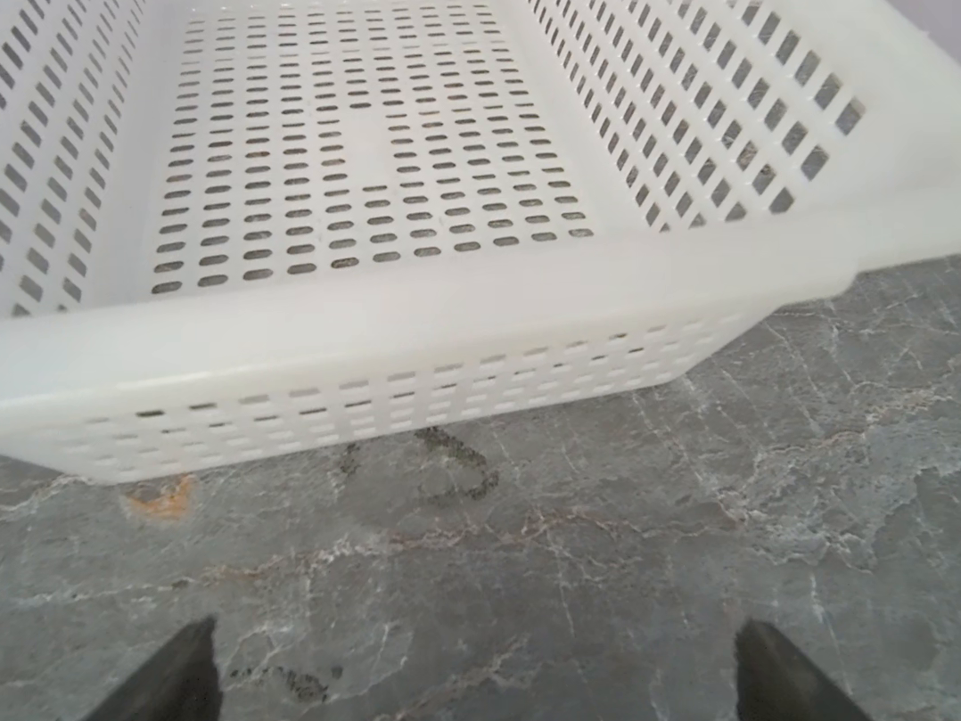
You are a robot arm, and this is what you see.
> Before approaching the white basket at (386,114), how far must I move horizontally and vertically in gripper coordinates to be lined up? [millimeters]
left by 38 and up by 39
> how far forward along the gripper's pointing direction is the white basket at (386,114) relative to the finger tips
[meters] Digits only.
0.230
